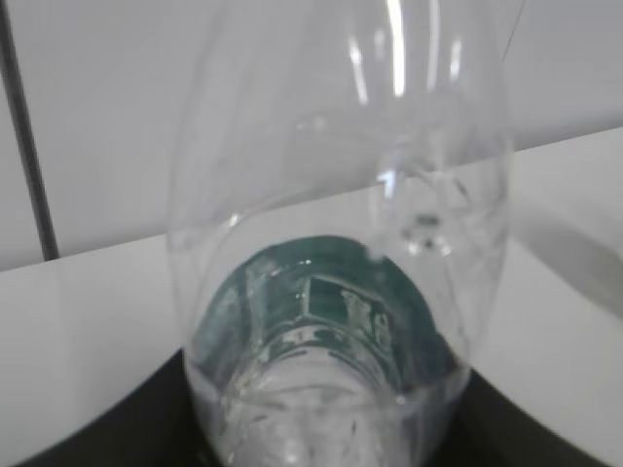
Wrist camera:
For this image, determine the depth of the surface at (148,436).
7.1 centimetres or so.
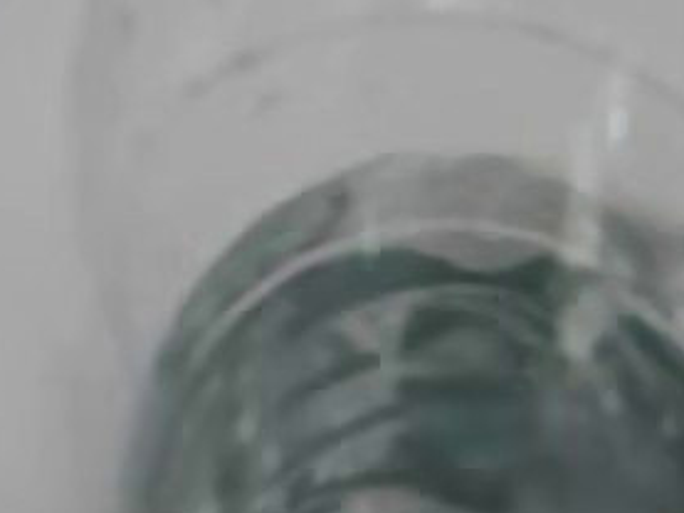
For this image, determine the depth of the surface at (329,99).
30.3 centimetres or so.
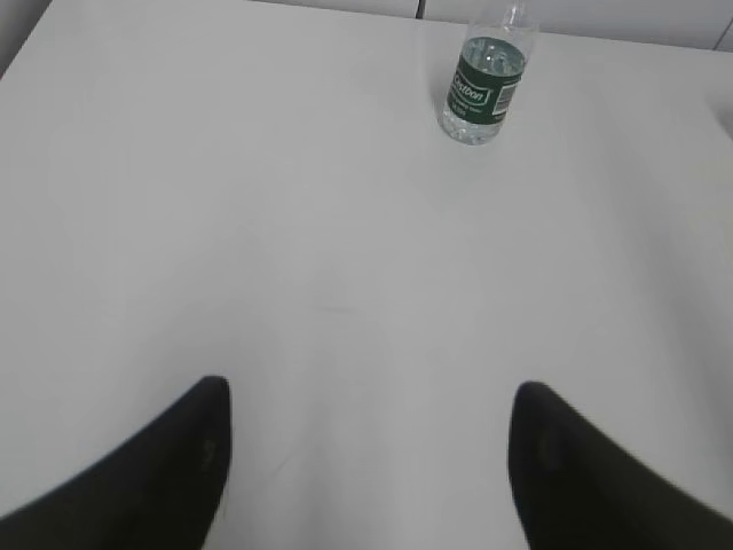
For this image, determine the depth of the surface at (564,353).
40.0 centimetres or so.
